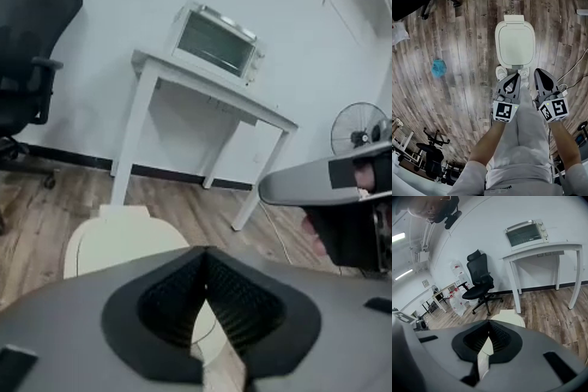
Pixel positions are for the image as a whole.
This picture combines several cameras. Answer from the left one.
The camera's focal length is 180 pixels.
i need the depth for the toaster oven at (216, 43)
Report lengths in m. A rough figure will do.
Approximately 0.54 meters.
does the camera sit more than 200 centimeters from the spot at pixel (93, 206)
No
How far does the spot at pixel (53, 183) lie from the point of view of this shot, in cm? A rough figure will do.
Looks like 79 centimeters.
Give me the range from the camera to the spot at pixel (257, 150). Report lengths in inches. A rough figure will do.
59 inches from the camera.
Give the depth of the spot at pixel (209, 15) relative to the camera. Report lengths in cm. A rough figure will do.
I'd say 46 centimeters.
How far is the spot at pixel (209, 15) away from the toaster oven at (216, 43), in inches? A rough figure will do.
Close to 4 inches.
